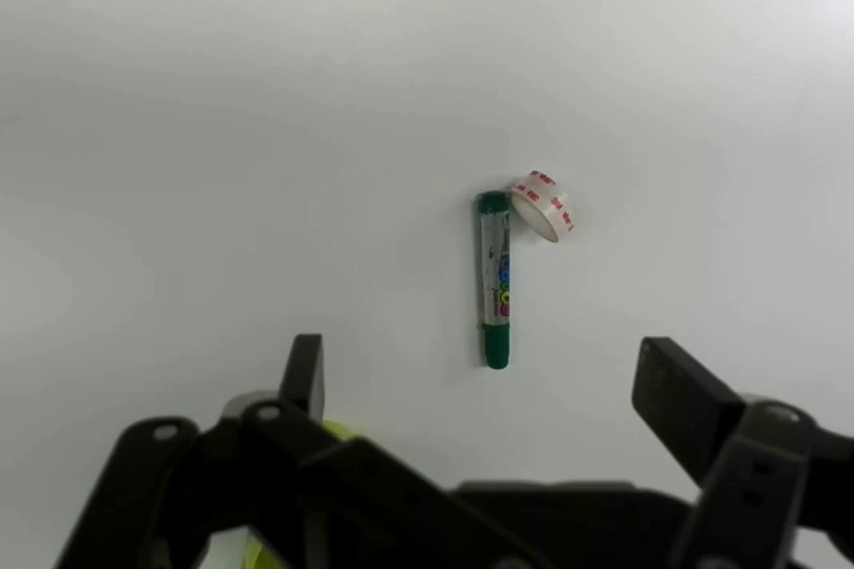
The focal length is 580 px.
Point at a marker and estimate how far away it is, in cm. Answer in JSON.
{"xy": [492, 205], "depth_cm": 36.0}
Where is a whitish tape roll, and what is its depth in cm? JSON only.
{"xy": [538, 197], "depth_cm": 34.4}
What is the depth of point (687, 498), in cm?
47.0
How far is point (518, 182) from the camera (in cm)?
37.9
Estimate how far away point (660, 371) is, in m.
0.15
